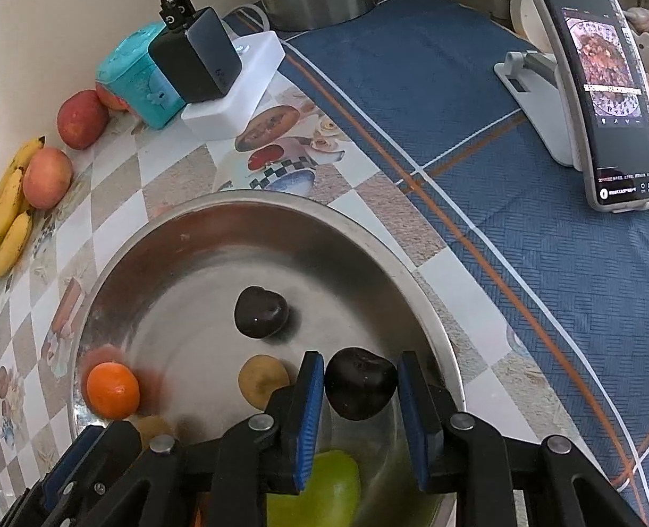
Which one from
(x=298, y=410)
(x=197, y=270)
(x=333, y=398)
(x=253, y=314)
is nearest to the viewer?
(x=298, y=410)

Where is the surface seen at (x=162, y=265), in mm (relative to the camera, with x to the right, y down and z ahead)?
(-102, 0, 188)

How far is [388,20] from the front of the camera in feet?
0.848

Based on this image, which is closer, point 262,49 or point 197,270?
point 197,270

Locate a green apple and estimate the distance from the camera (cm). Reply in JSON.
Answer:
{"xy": [317, 502], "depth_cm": 10.5}

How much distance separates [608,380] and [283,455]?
0.162 meters

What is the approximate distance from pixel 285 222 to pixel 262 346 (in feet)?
0.217

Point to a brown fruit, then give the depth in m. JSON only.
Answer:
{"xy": [262, 380], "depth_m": 0.139}

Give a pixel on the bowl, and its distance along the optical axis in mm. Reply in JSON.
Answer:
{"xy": [274, 210], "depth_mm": 160}

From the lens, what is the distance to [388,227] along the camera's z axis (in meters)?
0.174

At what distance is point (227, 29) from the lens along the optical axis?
329 mm

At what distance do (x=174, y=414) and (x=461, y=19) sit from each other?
411 millimetres

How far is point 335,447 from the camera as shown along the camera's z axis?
0.141 metres

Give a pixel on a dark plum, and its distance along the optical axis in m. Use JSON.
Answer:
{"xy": [360, 383], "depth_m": 0.120}

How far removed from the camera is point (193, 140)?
0.249 metres

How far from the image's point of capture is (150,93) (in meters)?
0.234

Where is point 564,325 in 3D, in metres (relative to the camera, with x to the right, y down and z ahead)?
(0.121, 0.031, 0.130)

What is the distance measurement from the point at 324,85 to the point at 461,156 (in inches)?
4.92

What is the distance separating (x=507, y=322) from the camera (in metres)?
0.139

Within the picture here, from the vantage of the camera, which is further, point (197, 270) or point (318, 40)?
point (318, 40)

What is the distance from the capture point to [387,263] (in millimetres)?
132
